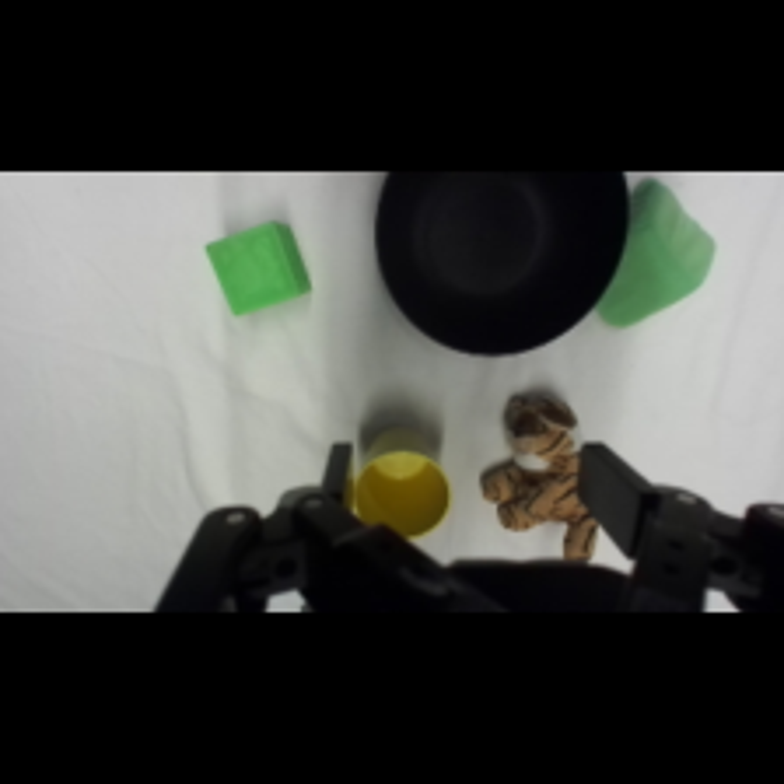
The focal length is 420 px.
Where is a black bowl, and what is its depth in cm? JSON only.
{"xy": [502, 253], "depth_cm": 35.4}
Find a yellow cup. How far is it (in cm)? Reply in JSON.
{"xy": [400, 495], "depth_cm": 39.5}
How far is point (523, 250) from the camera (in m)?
0.35
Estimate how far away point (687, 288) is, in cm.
32.2
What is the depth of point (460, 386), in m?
0.39
